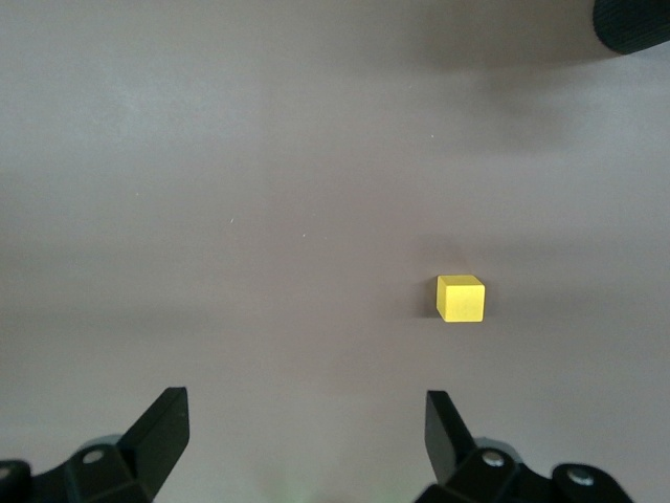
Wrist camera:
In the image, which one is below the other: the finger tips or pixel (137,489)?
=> pixel (137,489)
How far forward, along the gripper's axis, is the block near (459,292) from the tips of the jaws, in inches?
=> approximately 13.7 in
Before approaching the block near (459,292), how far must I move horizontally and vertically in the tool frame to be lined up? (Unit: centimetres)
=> 16.9 cm to the right, 3.2 cm down
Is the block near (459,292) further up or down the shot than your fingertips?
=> up
